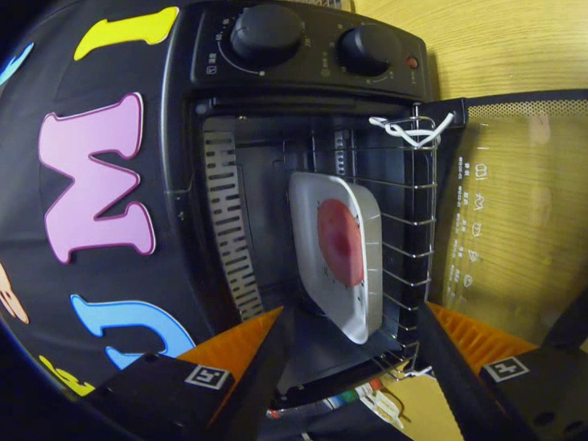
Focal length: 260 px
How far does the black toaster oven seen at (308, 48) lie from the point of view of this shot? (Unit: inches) Relative to the camera, the black toaster oven seen at (308, 48) sits at a depth of 4.4 inches.
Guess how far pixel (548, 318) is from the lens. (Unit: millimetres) The estimated depth of pixel (548, 318) from the camera is 97 millimetres.
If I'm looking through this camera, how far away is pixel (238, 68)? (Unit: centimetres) Pixel (238, 68) sits 10.4 centimetres from the camera.
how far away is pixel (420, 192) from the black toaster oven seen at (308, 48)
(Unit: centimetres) The estimated distance from pixel (420, 192) to the black toaster oven seen at (308, 48) is 12.5 centimetres.
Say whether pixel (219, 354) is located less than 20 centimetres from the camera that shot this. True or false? True
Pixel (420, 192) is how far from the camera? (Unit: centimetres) From the lens, pixel (420, 192) is about 15.4 centimetres away.
